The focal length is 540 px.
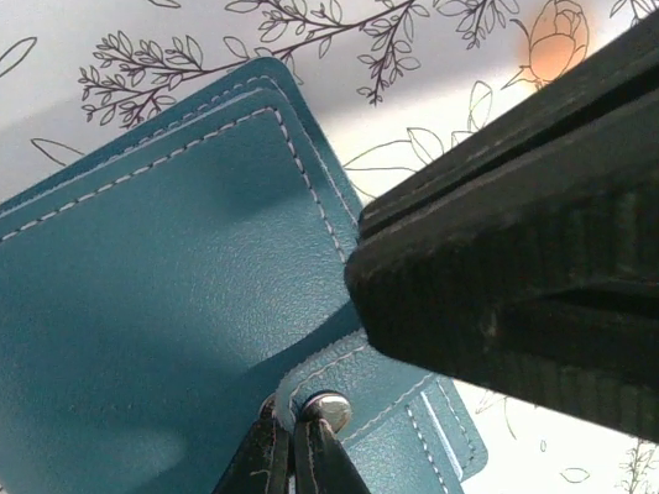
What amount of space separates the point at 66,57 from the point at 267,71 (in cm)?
3.6

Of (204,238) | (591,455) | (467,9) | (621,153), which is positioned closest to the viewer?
(621,153)

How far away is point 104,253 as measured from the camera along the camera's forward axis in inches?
3.14

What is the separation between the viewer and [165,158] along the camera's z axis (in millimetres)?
82

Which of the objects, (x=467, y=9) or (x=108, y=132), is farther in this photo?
(x=467, y=9)

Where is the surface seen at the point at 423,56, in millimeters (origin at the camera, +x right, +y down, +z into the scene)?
(19, -40, 114)

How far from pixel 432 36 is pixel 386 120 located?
2.0 centimetres

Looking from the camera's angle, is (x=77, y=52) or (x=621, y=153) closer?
(x=621, y=153)

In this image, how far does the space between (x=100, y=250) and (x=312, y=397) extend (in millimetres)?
43

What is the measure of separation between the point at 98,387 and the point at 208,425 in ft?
0.064

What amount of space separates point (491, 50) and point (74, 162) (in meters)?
0.090

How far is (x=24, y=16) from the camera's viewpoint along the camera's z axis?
8.6 cm

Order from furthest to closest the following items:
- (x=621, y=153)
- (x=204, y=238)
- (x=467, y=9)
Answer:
(x=467, y=9) > (x=204, y=238) > (x=621, y=153)

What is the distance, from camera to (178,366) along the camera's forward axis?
86 millimetres

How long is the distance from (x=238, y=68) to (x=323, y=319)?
49 millimetres

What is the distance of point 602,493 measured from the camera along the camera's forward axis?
0.149 m

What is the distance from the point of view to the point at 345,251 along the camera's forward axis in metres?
0.095

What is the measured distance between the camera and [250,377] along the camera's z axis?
0.300 ft

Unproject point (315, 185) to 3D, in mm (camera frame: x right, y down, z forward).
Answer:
(-3, -10, 91)

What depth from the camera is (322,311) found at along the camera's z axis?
0.095m

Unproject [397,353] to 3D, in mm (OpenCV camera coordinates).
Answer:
(8, 13, 65)

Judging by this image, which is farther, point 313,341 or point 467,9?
point 467,9

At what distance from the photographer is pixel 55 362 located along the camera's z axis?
0.259ft
